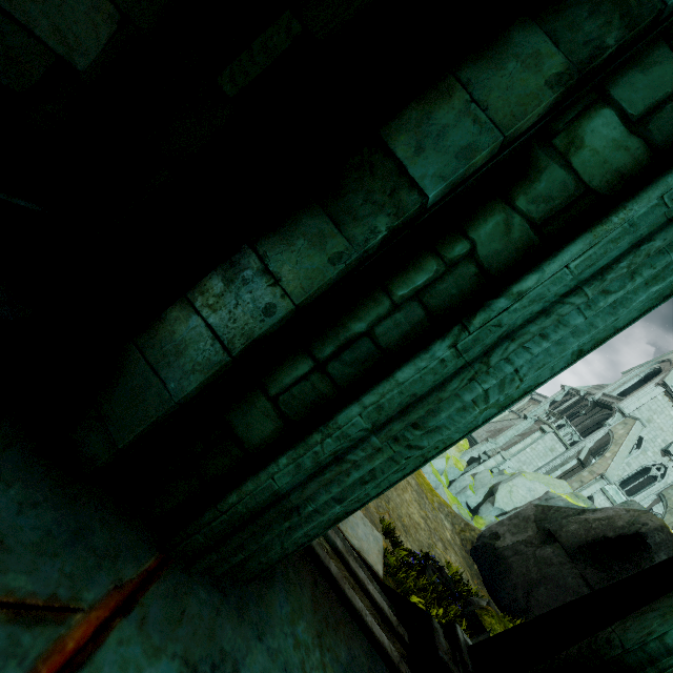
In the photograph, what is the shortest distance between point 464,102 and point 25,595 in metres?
2.38

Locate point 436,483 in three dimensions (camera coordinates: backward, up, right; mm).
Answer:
(-28922, -12608, 8631)

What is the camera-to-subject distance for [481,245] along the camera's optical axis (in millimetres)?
1425

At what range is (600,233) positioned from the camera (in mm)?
1327

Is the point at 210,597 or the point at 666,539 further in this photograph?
the point at 666,539

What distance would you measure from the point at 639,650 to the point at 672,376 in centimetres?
3930

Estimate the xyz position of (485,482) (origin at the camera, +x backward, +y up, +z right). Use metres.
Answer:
(-29.17, -12.63, 12.90)

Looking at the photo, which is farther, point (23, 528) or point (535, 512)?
point (535, 512)

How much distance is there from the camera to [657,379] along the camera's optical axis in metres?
30.0

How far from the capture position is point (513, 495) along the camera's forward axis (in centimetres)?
2647

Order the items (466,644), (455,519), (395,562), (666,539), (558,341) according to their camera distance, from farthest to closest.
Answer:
(455,519) → (666,539) → (395,562) → (466,644) → (558,341)

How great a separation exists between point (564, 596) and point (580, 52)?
1177 centimetres

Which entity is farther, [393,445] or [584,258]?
[393,445]

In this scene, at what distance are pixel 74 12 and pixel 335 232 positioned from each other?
80.0 inches

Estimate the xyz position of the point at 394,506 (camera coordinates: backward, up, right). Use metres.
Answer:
(-8.66, -4.37, 1.50)

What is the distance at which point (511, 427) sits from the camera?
3491 cm

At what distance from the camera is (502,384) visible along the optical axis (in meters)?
1.66

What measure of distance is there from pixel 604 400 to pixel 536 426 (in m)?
6.91

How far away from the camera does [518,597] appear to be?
9.23m

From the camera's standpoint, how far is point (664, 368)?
31.1 m

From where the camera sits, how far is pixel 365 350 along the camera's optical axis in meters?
1.51

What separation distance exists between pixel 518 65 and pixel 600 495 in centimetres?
3991

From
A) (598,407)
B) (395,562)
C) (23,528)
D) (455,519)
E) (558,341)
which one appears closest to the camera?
(23,528)
